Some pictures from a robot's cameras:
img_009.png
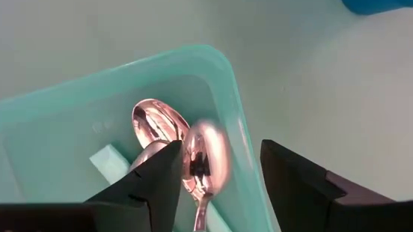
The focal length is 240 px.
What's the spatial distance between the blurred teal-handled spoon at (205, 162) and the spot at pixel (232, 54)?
8.3 cm
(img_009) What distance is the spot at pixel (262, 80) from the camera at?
18.9 cm
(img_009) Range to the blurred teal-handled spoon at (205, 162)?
17.6 cm
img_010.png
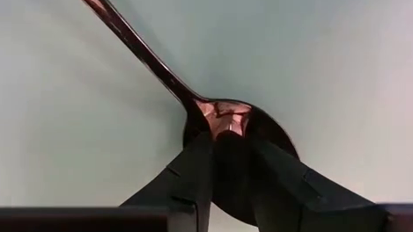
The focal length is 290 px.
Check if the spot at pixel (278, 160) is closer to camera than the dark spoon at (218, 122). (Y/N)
Y
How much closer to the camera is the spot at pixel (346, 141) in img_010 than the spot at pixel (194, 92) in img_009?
7.2 cm
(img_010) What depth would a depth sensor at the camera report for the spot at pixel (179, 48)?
10.2 cm
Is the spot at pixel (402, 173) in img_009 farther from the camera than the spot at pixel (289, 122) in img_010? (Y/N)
Y
